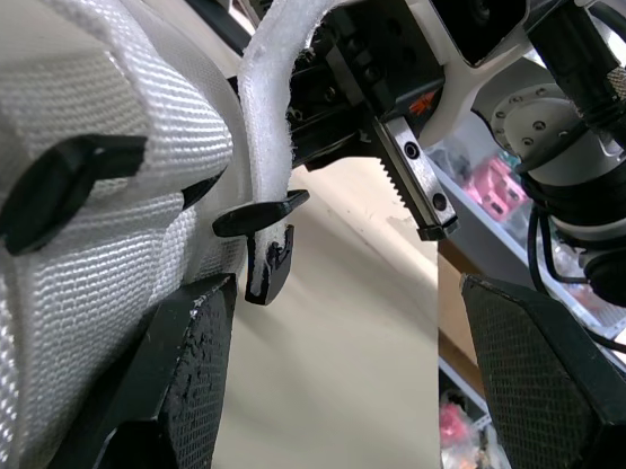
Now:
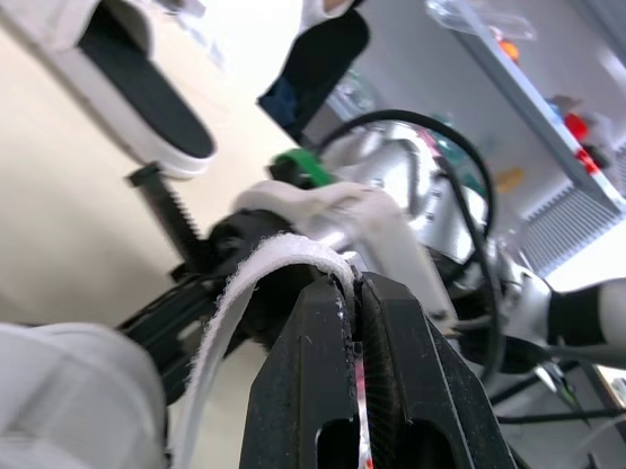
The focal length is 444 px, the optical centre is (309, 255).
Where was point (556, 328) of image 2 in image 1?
out of view
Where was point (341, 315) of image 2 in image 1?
on the gripper
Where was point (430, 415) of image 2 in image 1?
on the gripper
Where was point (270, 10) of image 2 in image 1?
hidden
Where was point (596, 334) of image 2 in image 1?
out of view
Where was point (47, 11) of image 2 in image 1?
out of view
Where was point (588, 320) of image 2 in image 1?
out of view
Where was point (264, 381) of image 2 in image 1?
on the gripper
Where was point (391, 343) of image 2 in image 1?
on the gripper
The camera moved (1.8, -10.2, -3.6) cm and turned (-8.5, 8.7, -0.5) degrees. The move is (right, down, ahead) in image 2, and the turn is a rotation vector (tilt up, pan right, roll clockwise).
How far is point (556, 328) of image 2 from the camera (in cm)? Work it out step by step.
Match in image 1: out of view, so can't triangulate
Depth ≈ 31.6 cm
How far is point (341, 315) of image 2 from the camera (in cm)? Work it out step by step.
Match in image 1: it moves with the camera, so can't triangulate
Depth ≈ 7.6 cm
